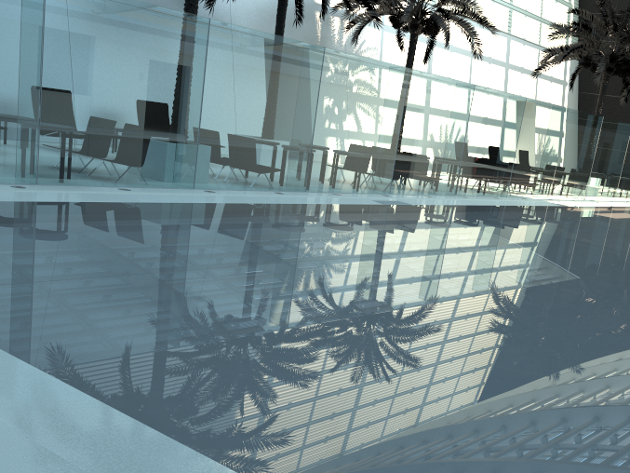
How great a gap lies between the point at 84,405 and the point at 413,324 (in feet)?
11.0

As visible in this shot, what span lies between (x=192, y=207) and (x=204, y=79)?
255 cm

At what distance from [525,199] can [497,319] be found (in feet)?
52.0

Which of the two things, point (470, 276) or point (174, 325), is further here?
point (470, 276)

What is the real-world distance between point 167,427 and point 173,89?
31.5 feet

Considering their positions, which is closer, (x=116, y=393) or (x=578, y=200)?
(x=116, y=393)

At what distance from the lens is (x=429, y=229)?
1328 centimetres

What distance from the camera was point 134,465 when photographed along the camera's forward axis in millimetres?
3467

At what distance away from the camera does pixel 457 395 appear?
16.6 ft

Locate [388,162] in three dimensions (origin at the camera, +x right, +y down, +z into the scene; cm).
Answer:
(158, -156, 1771)

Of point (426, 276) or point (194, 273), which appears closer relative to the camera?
point (194, 273)

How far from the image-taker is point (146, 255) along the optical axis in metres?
8.03

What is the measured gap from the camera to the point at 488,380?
5.47 m

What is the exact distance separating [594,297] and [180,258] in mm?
4713

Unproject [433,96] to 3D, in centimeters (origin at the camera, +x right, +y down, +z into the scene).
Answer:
(263, -307, 1850)

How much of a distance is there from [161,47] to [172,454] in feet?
32.3

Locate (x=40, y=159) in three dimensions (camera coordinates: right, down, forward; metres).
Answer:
(-3.72, -1.01, 11.41)

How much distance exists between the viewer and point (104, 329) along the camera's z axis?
5.45 metres

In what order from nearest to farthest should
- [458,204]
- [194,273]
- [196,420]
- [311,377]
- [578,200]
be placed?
1. [196,420]
2. [311,377]
3. [194,273]
4. [458,204]
5. [578,200]

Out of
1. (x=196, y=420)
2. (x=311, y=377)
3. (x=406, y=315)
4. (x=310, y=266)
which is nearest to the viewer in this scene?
(x=196, y=420)

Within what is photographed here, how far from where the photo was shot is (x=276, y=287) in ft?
24.4

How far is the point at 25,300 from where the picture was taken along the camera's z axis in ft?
19.3

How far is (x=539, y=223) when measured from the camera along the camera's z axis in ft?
55.4
